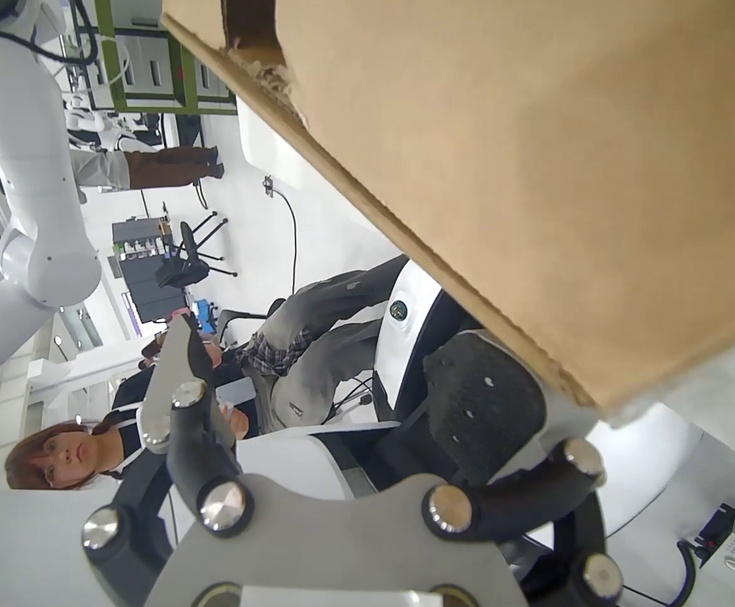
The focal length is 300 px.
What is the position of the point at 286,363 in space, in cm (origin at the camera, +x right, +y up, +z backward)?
(-25.9, -19.4, -94.8)

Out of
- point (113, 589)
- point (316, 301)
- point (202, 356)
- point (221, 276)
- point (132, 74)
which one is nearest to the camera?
point (113, 589)

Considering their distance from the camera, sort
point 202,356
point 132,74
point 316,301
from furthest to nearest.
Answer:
point 132,74, point 316,301, point 202,356

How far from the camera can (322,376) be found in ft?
2.81

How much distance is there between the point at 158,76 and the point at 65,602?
6.785ft

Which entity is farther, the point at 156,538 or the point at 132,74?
the point at 132,74

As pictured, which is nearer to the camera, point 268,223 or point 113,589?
point 113,589

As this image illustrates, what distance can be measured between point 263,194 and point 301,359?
1.51 m

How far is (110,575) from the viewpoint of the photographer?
0.05m

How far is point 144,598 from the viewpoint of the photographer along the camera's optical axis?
0.05m

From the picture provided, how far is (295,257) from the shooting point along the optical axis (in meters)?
1.80

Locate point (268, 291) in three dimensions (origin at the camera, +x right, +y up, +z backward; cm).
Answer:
(-75.2, 8.1, -223.9)

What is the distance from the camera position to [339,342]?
854 mm

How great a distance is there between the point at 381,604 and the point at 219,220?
3451 mm

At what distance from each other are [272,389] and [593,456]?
0.96 m

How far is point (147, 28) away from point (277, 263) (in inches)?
53.97

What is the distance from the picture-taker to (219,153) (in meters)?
2.57

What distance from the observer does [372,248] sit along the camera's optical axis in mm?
1278

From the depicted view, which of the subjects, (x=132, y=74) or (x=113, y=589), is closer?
(x=113, y=589)

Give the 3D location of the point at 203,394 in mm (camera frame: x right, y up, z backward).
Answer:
(-47, -26, -84)

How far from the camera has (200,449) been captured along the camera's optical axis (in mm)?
70

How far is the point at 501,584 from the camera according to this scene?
0.05 meters

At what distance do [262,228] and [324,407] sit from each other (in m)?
1.59
